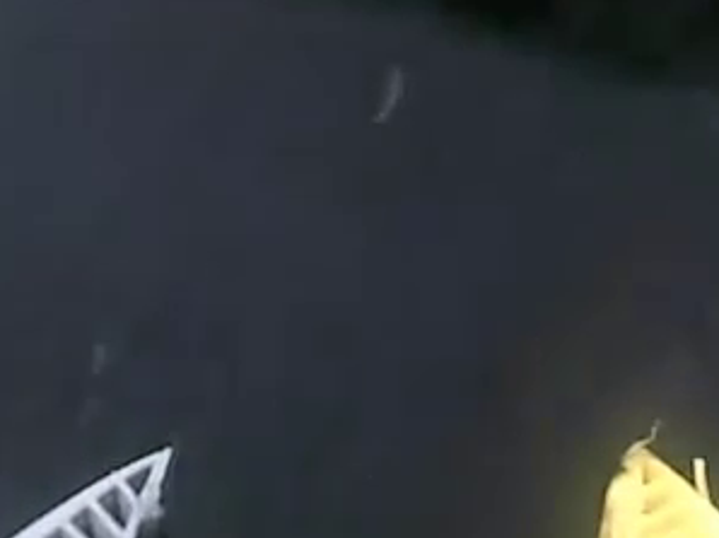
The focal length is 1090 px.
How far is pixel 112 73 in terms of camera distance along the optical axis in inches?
15.95

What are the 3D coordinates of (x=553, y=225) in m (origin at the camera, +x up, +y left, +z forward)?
(0.015, -0.067, 0.383)

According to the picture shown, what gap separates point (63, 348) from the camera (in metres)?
0.325

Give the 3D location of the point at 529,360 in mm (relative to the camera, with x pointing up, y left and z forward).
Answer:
(-29, -53, 346)

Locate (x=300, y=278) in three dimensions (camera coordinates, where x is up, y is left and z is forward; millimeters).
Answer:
(-3, 19, 354)

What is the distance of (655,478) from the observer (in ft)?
0.400

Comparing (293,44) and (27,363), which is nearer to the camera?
(27,363)

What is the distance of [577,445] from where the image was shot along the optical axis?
0.328 metres

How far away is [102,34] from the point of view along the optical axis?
1.375ft

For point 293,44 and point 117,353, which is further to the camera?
point 293,44

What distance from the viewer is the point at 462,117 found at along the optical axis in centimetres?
41.3

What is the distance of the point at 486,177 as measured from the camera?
0.395 metres

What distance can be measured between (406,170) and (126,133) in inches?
3.95

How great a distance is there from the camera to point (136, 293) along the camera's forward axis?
0.342 meters

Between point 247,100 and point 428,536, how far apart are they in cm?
18.0

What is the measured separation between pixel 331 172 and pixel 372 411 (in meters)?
0.098

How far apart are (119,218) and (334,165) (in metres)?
0.079

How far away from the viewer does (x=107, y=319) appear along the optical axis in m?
0.334

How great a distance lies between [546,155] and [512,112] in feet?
0.080

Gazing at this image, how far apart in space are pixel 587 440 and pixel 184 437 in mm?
119
